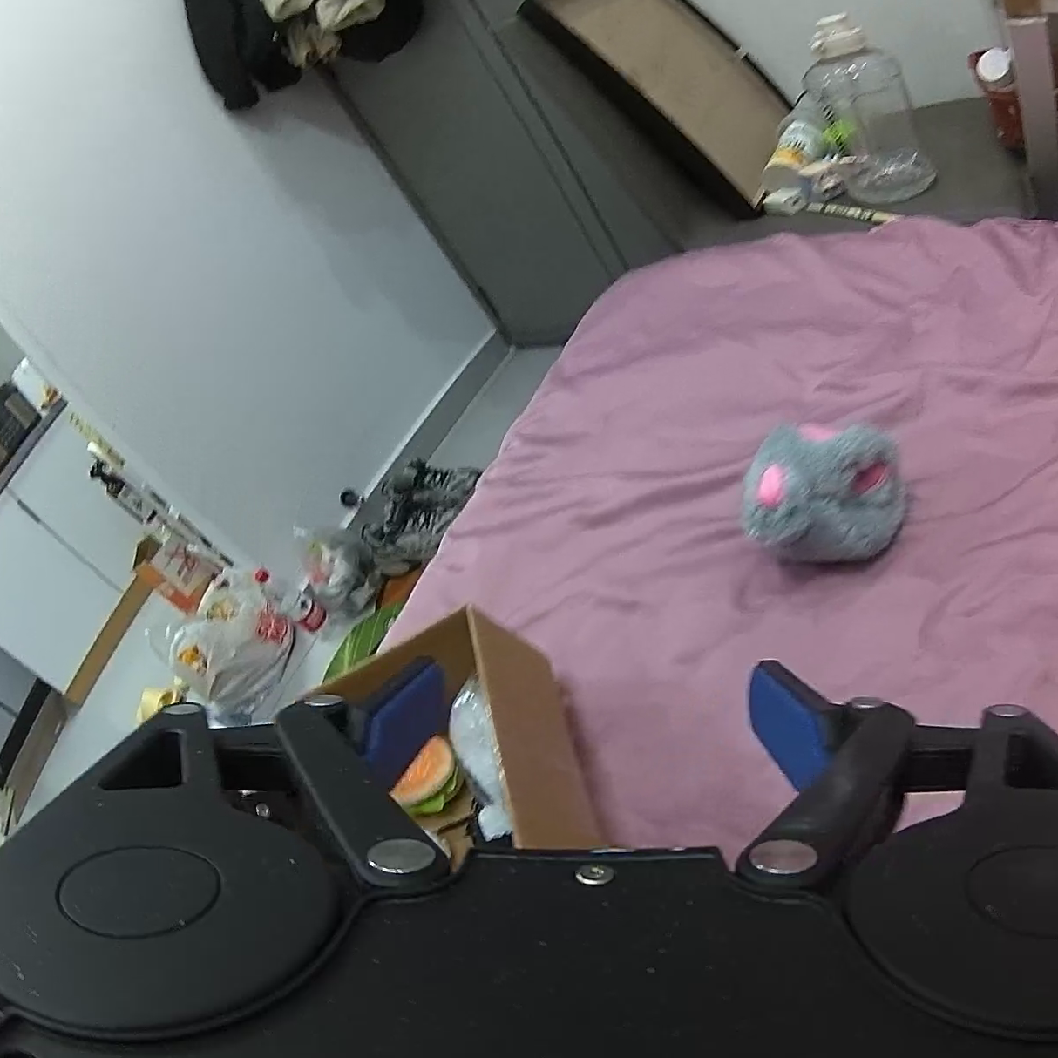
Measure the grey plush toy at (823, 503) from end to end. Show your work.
Actual size ≈ 7.3 cm
Opposite edges: (823, 428), (824, 562)
Apparent size = √((824 − 823)² + (562 − 428)²) = 134 px
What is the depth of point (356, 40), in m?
0.962
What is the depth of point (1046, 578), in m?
0.274
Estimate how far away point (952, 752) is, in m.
0.079
